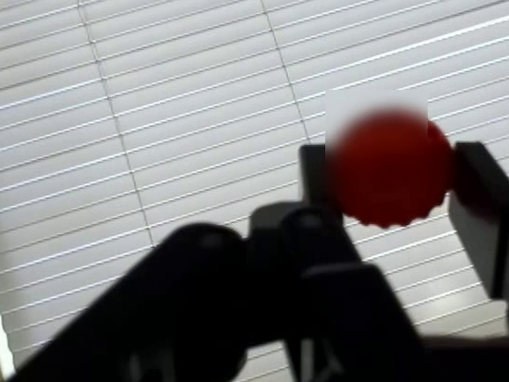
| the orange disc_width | 29mm |
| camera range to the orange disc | 151mm |
